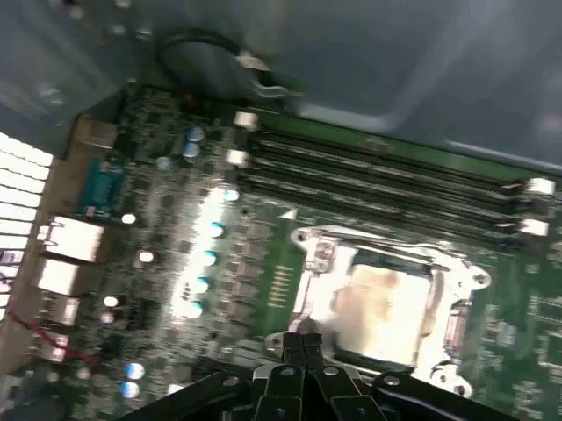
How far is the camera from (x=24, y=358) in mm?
161

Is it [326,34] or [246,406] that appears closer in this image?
[246,406]

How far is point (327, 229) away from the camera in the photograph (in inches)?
7.12

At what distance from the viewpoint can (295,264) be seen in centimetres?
18.0

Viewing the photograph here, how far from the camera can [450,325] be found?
0.555 feet

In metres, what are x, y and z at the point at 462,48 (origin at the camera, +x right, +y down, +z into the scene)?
(0.059, -0.054, 0.111)

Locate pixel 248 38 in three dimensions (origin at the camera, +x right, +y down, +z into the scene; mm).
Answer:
(-12, -70, 138)

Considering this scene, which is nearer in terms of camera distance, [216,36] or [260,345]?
[216,36]

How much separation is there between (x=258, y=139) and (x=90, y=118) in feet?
0.27

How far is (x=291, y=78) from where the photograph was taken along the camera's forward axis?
16.1 cm

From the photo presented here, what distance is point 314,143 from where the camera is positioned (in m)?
0.19

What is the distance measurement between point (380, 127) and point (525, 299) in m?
0.12

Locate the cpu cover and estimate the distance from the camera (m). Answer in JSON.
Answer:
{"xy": [457, 284], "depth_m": 0.172}

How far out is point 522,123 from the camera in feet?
0.47

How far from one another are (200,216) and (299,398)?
4.49 inches

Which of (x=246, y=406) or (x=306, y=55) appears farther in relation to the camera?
(x=306, y=55)

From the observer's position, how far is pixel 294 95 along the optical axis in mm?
177

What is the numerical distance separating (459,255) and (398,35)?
114mm
